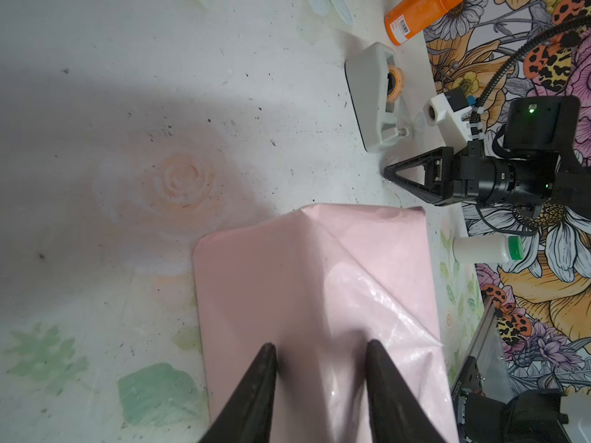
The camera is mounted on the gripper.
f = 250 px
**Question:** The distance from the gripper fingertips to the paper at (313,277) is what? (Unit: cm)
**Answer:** Approx. 3.4 cm

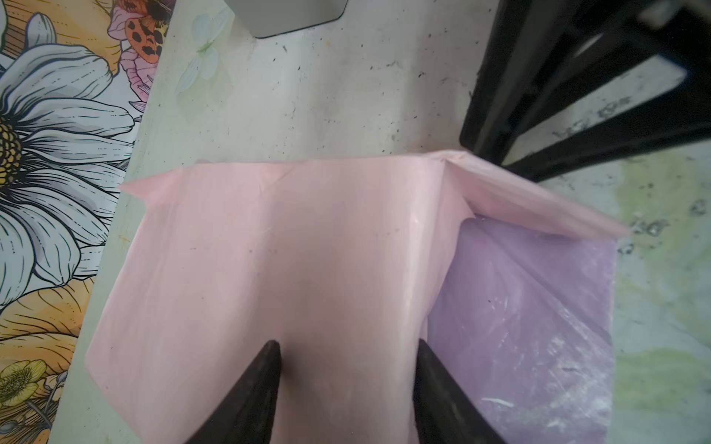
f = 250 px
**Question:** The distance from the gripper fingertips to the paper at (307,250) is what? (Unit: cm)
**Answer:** Approx. 4.0 cm

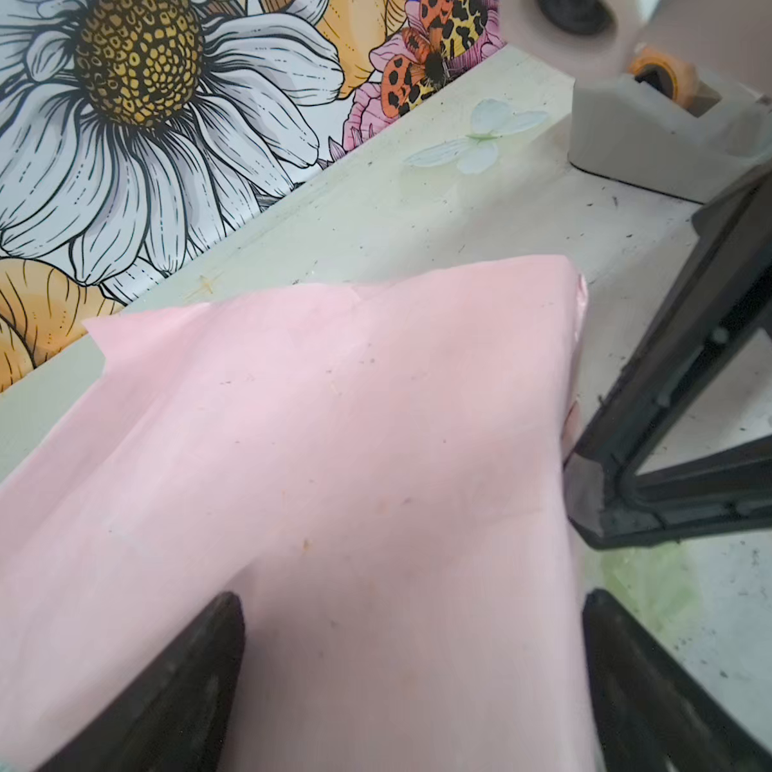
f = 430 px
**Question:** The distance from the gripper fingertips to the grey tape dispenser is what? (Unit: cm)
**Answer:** Approx. 26.3 cm

